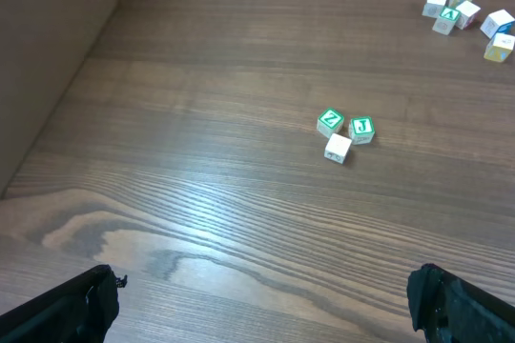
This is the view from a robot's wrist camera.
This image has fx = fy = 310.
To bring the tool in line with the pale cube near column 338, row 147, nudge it right.
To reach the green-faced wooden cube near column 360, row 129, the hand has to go right.
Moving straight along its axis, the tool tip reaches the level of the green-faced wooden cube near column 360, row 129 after 37.4 centimeters.
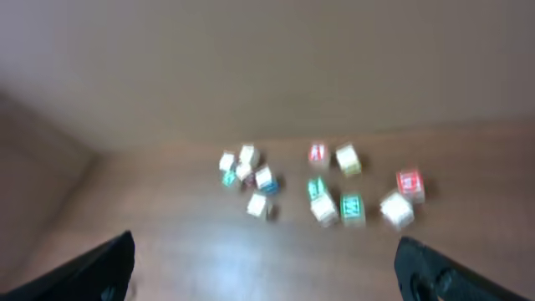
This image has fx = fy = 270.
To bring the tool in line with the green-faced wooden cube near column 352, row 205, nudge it right.
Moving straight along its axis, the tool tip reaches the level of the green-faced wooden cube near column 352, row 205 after 25.5 centimeters.
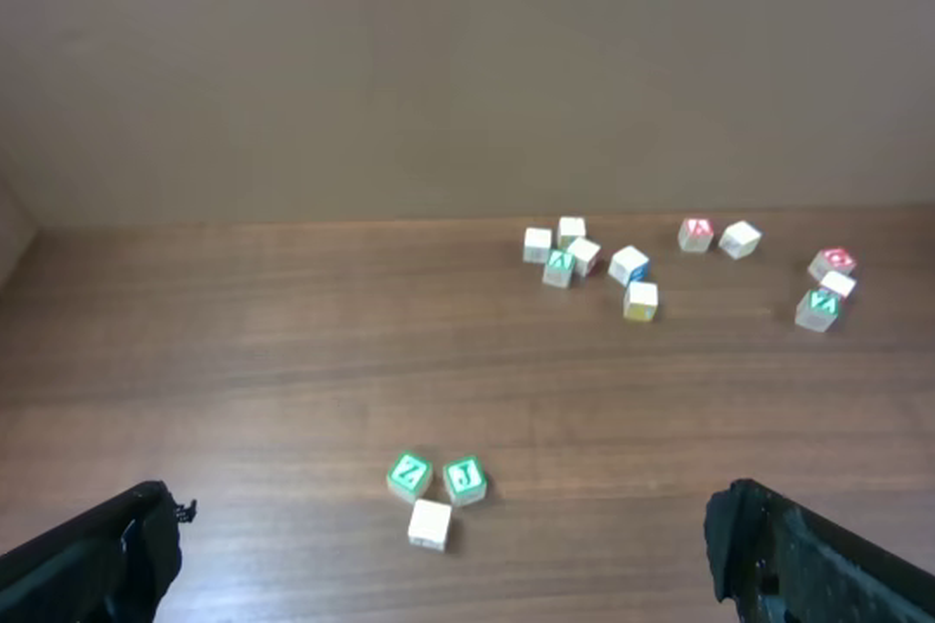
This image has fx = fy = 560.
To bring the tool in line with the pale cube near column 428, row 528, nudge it left.
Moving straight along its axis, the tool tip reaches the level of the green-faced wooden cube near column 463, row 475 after 30.5 centimeters.
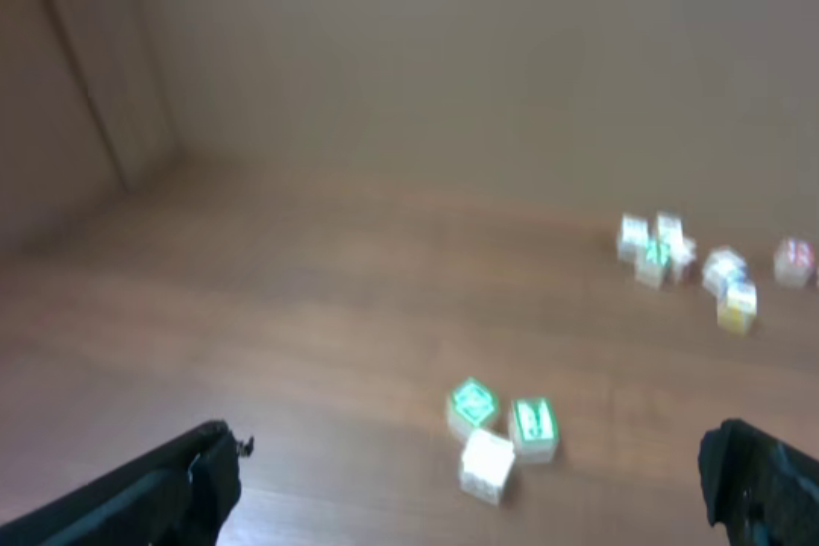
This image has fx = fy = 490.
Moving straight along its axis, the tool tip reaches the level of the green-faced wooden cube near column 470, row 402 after 22.4 centimeters.
